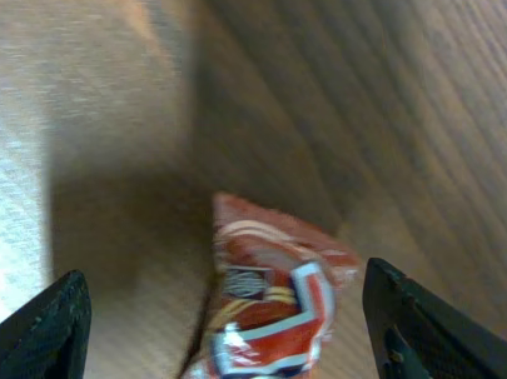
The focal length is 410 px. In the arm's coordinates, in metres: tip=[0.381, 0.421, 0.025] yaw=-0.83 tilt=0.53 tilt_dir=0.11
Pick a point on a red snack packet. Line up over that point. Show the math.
Red snack packet: at (274, 292)
Spot straight below the gripper: (185, 266)
Gap right in the picture: about 0.017 m
Gap up in the picture: about -0.001 m
Picture right, in the arm's axes = (cos(yaw), sin(yaw)) = (cos(-0.83), sin(-0.83)) = (0.675, -0.738)
Picture up, in the arm's axes = (-sin(yaw), cos(yaw)) = (0.738, 0.675)
Move = gap right * picture right + gap up * picture up = 0.017 * (0.675, -0.738) + (-0.001) * (0.738, 0.675) = (0.011, -0.013) m
Goal = tip + move = (0.381, 0.421) + (0.011, -0.013) = (0.392, 0.408) m
Length of the move = sqrt(0.011^2 + (-0.013)^2) = 0.017 m
Lined up already (within 0.02 m)? 0.017 < 0.02, so yes
